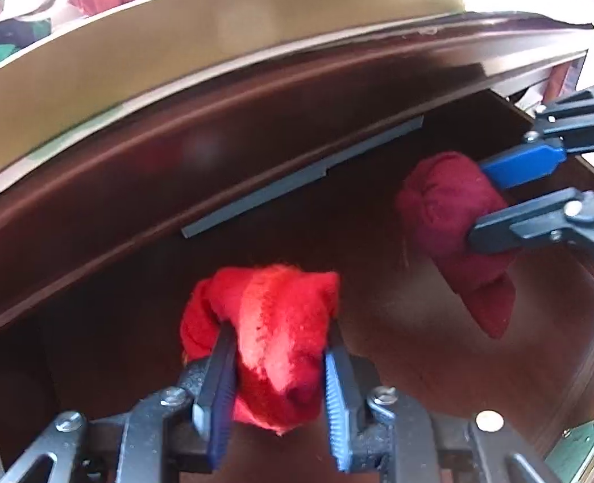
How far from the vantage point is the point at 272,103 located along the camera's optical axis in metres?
0.106

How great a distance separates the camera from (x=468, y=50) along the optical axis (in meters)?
0.148

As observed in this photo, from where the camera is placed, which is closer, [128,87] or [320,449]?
[128,87]

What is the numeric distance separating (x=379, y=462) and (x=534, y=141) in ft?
0.522

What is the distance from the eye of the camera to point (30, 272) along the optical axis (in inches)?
3.51

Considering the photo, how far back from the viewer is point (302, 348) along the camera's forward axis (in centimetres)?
11.3

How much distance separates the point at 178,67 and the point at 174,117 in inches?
0.71

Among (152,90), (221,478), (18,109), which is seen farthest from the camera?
(221,478)

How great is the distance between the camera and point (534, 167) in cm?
13.9

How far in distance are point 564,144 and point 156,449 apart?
0.677ft

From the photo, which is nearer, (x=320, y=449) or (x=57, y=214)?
(x=57, y=214)

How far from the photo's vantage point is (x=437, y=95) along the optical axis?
0.162 m

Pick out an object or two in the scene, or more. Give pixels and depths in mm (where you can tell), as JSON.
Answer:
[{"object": "tan board", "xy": [175, 40], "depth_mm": 86}, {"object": "dark red underwear", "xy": [449, 217], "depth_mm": 147}, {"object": "grey rail", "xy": [301, 178]}, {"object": "open dark-wood drawer", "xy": [107, 308]}]

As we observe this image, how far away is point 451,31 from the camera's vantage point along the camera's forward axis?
139mm

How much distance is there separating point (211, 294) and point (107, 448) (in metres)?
0.083

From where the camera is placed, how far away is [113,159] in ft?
0.280

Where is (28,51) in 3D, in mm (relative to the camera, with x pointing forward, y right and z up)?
(59, -67, 48)

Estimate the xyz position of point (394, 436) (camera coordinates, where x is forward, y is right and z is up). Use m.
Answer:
(0.071, 0.023, -0.046)
